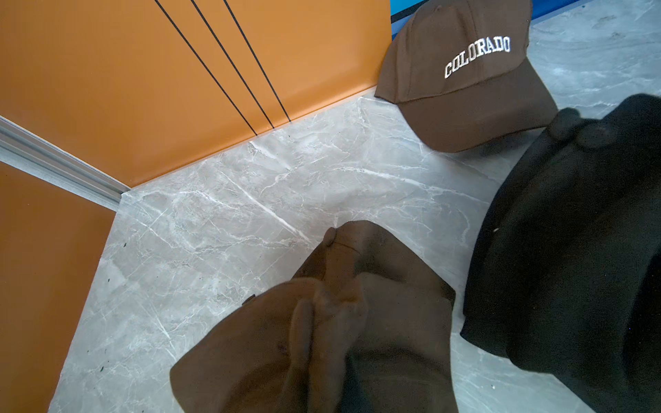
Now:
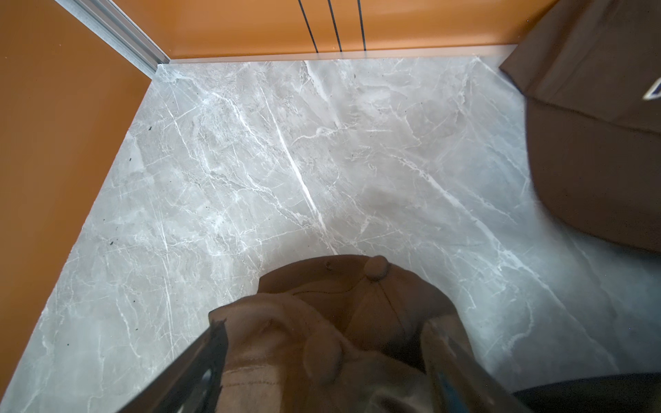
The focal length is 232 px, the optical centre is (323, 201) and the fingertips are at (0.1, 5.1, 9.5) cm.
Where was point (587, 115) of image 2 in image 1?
[427, 97]
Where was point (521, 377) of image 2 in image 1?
[475, 251]
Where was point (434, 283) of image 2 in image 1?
[398, 230]
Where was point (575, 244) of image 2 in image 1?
[463, 163]
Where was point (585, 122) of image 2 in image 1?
[429, 100]
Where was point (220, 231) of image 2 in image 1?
[219, 290]
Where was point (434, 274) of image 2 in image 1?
[396, 224]
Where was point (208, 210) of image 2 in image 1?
[202, 279]
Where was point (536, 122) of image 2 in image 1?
[407, 112]
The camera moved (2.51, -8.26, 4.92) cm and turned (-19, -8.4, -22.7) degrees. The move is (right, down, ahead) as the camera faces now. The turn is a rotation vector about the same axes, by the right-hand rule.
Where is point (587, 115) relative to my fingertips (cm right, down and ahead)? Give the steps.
Same point in image 1: (427, 97)
Lens distortion: small, but non-square pixels can throw off triangulation
Depth ≈ 18.8 cm
Right of the camera ≈ 21.5 cm
Down from the camera ≈ -6.6 cm
Offset = (right, down, depth) - fingertips = (21.5, -6.6, 18.8) - (0.1, 5.1, 9.5) = (21.4, -11.7, 9.3) cm
Is that point where the fingertips would close? no
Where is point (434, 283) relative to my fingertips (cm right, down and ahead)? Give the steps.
Same point in image 1: (398, 230)
Lens distortion: small
Without the rotation = (398, 230) rotated by (19, 8.4, 22.7) degrees = (434, 189)
Disparity in y = 189 - 283 = -94 px
Pixels from centre = 189 - 201 = -12 px
Depth = (focal length · move down - pixels from centre · move ahead) / disparity = (232 · (-8.26) - (-12) · 4.92) / (-94) = (-1916.32 - (-59.04)) / (-94) = -1857.28 / (-94) = 19.8 cm
Right of the camera ≈ 9.6 cm
Down from the camera ≈ 6.5 cm
Offset = (right, down, depth) - fingertips = (9.6, 6.5, 19.8) - (0.1, 5.1, 9.5) = (9.5, 1.4, 10.3) cm
Is that point where the fingertips would close? no
